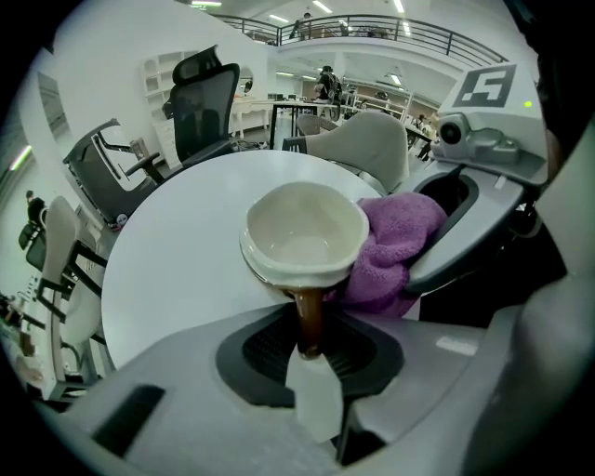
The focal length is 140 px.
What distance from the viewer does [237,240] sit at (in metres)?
0.169

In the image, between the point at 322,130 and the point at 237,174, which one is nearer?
the point at 237,174

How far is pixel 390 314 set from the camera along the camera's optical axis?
0.073m

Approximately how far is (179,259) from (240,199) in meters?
0.128

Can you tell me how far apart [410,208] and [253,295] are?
5.90 inches

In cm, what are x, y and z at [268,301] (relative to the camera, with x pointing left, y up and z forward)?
(3.5, -6.6, 12.9)

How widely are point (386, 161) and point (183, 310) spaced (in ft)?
2.435

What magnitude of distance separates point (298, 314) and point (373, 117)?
2.388ft

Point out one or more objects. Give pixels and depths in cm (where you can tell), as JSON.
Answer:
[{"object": "black office chair", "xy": [200, 87]}, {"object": "round white table", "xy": [177, 279], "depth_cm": 13.0}, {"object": "mug", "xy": [305, 232]}, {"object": "grey chair", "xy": [363, 139], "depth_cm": 52.5}]

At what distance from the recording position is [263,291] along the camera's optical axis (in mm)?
135

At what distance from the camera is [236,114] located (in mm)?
2350

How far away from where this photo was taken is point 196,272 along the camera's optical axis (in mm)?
138

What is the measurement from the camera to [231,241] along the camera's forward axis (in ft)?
0.551

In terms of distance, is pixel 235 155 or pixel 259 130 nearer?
pixel 235 155

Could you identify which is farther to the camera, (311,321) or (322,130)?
(322,130)

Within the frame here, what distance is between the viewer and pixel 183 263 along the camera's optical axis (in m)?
0.142

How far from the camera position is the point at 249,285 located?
137mm

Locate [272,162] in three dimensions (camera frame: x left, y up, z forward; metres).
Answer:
(0.070, 0.168, 0.299)
